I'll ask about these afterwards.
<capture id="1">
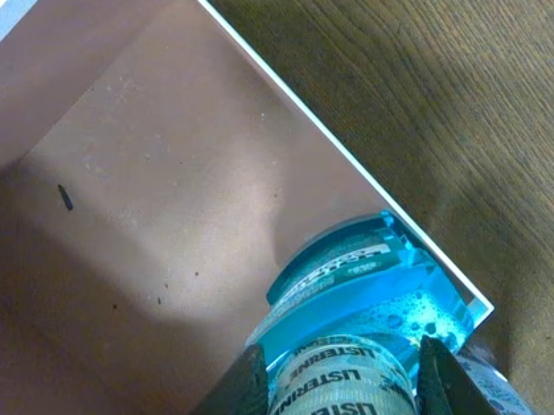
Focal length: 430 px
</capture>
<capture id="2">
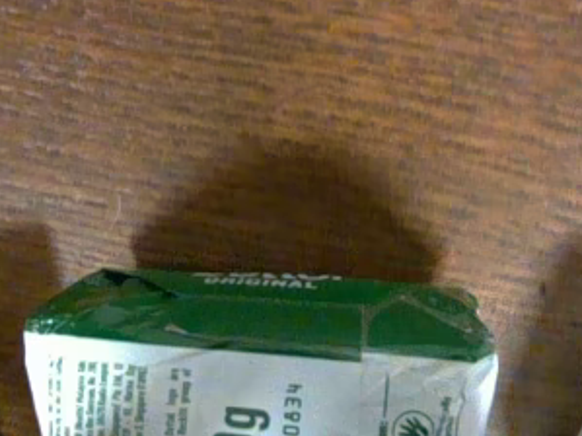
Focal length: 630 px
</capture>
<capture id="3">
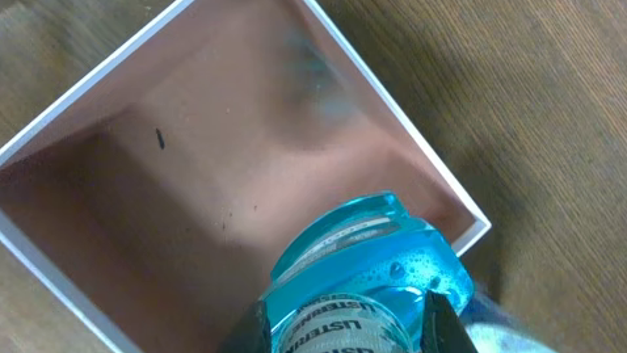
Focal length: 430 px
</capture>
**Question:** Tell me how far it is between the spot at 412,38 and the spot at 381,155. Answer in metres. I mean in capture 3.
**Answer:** 0.087

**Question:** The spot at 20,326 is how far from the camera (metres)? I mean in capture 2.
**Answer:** 0.101

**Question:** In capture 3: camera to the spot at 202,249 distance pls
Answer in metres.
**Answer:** 0.307

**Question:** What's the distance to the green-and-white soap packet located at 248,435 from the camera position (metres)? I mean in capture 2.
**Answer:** 0.069

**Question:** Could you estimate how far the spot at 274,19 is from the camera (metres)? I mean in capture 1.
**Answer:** 0.226

